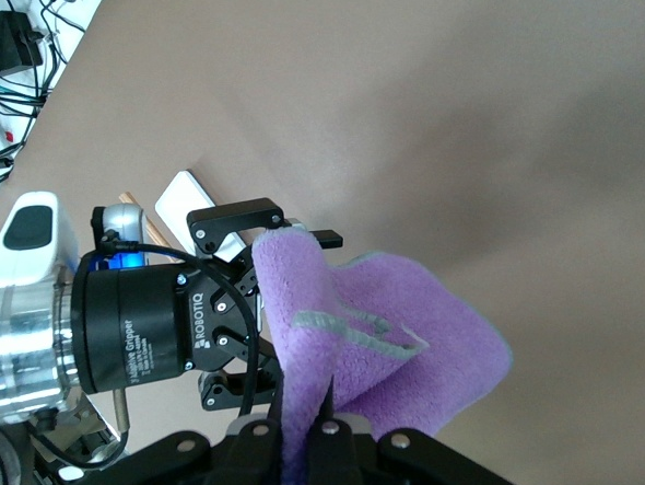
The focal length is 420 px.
1. Which of these is closer to the viewer: the point at 212,291 or the point at 409,16?
the point at 212,291
2. How far into the scene is the point at 585,120, counting from the camera?
roughly 38.2 cm
3. What is the distance between the camera and the point at 91,275?
roughly 24.6 cm
